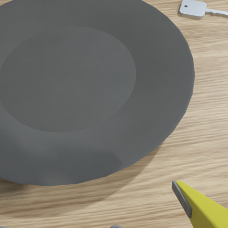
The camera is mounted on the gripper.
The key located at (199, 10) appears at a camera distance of 29 cm.
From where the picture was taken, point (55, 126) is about 21 cm away.
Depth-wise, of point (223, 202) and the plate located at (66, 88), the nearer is point (223, 202).
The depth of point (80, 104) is 22 cm.
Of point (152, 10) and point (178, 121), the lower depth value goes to point (178, 121).
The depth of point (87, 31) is 28 cm.
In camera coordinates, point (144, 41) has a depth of 26 cm.
